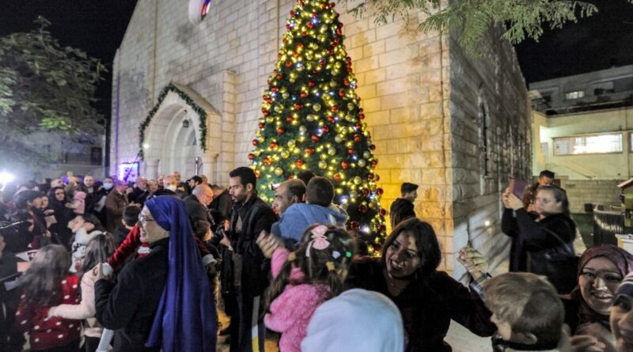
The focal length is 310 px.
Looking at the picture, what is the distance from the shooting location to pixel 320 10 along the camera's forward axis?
218 inches

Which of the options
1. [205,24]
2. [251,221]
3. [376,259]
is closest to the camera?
[376,259]

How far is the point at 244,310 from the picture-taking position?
132 inches

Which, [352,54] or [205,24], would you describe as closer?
[352,54]

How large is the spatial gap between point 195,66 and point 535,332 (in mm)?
11105

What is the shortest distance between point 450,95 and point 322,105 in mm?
2287

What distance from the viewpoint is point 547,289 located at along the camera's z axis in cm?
141

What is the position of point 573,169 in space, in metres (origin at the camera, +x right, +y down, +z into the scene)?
(18.96, -0.47, 22.69)

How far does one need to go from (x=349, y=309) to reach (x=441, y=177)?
484cm

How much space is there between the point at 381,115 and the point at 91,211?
6.30 meters

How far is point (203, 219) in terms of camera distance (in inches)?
132

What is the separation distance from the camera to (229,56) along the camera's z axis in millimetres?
9203

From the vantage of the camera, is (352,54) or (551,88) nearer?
(352,54)

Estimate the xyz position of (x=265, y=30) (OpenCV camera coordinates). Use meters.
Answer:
(-1.34, -3.82, 8.07)

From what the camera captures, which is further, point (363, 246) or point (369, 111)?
point (369, 111)

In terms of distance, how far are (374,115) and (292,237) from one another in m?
4.12

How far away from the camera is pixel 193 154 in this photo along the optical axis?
10.9 metres

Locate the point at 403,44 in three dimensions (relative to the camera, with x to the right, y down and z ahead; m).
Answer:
(1.70, -2.55, 5.96)

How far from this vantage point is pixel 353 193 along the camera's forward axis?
512 cm

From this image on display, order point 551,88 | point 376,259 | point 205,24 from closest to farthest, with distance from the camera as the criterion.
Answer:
1. point 376,259
2. point 205,24
3. point 551,88

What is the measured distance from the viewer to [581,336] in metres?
1.73

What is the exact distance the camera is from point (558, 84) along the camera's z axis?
30.1 m

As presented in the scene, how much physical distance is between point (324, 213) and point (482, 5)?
288cm
